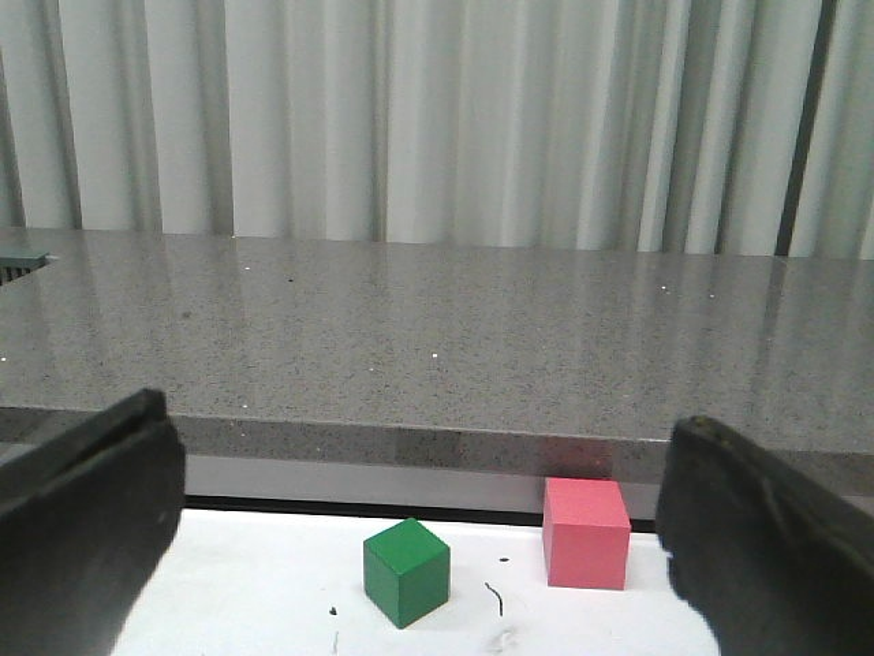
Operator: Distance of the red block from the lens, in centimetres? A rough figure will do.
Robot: approximately 52 centimeters
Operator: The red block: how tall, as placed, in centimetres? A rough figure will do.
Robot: approximately 6 centimeters
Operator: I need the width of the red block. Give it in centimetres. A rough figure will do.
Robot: approximately 6 centimeters
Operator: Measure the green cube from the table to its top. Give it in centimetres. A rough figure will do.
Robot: approximately 5 centimeters
